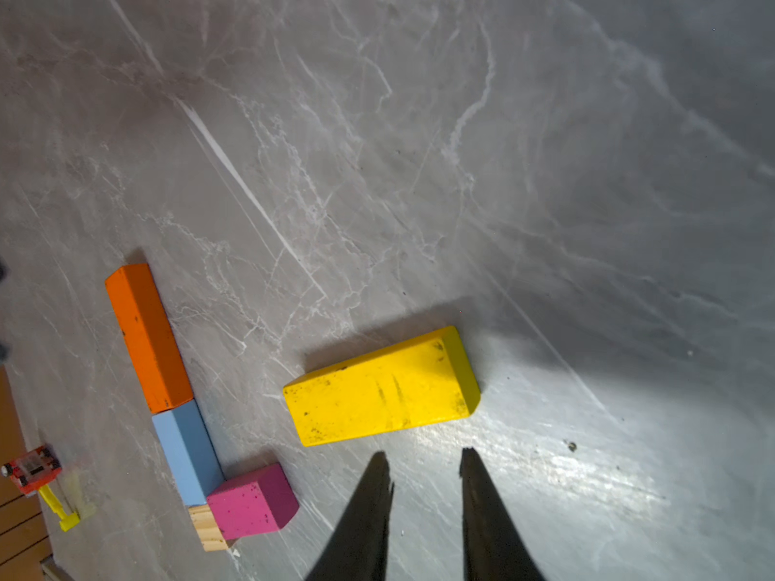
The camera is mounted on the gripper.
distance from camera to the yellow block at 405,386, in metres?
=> 0.125 metres
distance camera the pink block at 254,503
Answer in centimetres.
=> 18.2 centimetres
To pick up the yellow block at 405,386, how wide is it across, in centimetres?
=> 3.0 centimetres
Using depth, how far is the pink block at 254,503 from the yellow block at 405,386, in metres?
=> 0.131 metres
